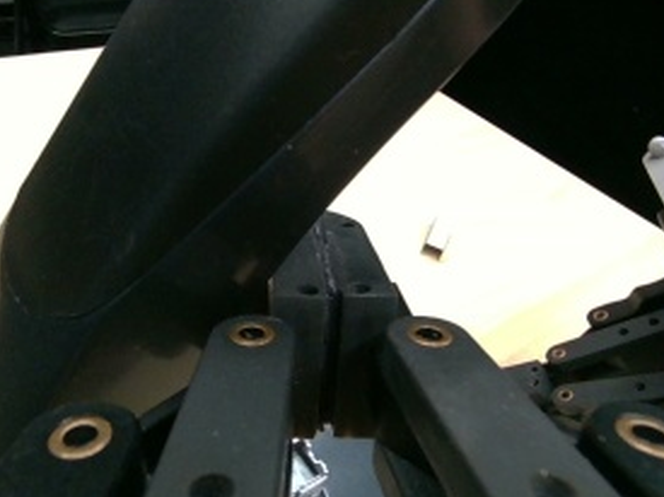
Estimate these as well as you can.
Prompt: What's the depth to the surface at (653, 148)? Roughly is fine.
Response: About 17 cm.

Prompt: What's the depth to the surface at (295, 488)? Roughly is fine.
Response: About 19 cm.

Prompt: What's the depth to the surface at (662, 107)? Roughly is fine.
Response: About 86 cm.

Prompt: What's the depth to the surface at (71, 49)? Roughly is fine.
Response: About 101 cm.

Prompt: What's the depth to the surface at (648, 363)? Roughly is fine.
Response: About 20 cm.

